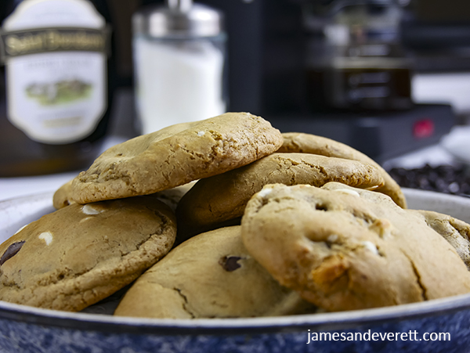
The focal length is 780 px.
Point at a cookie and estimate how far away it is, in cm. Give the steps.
Position in the image: (177, 156)
Opposite edges: (72, 186), (277, 130)
Size in pixels = √((277 − 72)² + (186 − 130)²) = 213 px
Real size ≈ 8.2 cm
Distance = focal length × real size / size in pixels = 780 × 8.2 / 213 = 30.0 cm
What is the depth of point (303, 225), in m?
0.255
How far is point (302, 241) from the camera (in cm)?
25.1
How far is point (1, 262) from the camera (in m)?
0.306
